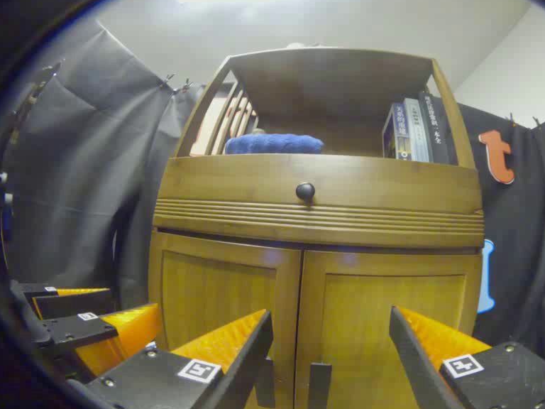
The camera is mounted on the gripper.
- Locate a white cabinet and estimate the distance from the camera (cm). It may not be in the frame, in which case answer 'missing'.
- missing
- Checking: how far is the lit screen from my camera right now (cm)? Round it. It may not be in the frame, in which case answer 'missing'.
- missing
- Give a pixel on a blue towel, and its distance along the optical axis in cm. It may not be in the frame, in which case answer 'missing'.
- x=273, y=143, 38 cm
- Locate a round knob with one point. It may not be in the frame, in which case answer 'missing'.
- x=305, y=192
